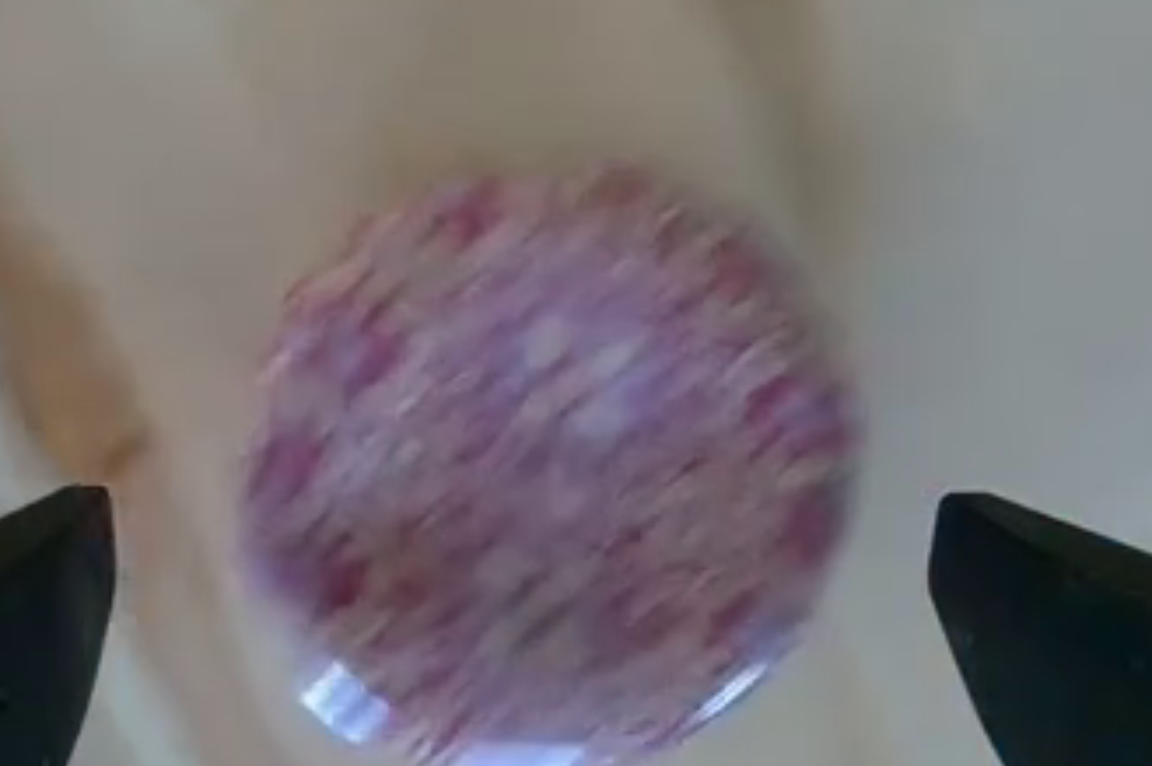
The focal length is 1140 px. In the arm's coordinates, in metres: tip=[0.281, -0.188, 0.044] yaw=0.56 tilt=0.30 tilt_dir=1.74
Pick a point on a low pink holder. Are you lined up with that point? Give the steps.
Low pink holder: at (551, 470)
Spot straight below the gripper: (529, 562)
Offset right in the image ~ 0.002 m
Offset up in the image ~ 0.009 m
Image right, in the arm's axes = (cos(yaw), sin(yaw)) = (cos(0.56), sin(0.56)) = (0.847, 0.531)
Image up, in the arm's axes = (-sin(yaw), cos(yaw)) = (-0.531, 0.847)
Move = offset right * image right + offset up * image up = 0.002 * (0.847, 0.531) + 0.009 * (-0.531, 0.847) = (-0.003, 0.009) m
Target = tip + move = (0.281, -0.188) + (-0.003, 0.009) = (0.278, -0.179) m
Distance to move = sqrt((-0.003)**2 + 0.009**2) = 0.009 m
Lined up (within 0.02 m)? 0.009 < 0.02, so yes
